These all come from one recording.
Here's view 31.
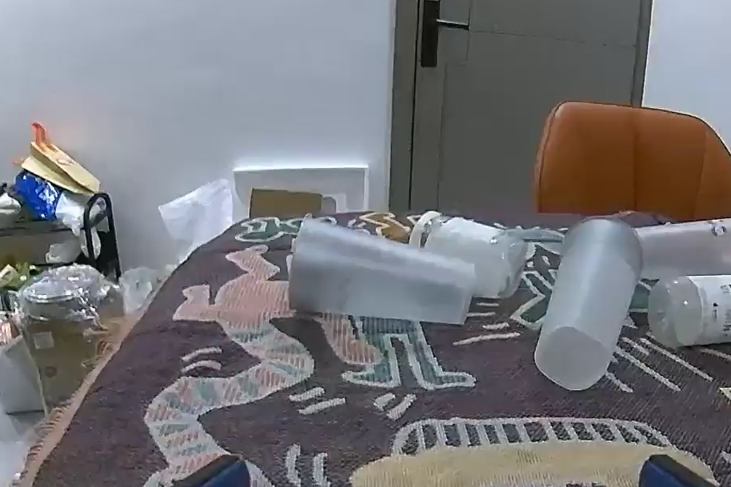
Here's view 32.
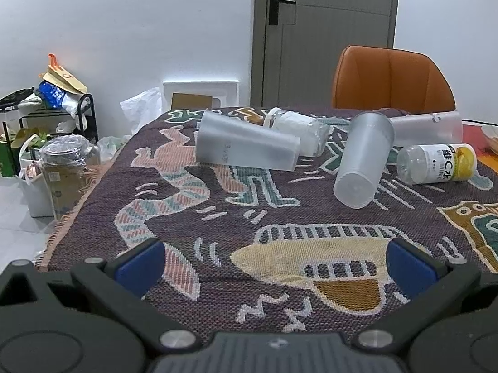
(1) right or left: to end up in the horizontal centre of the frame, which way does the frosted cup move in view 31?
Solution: left
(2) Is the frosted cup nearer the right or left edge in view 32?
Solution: right
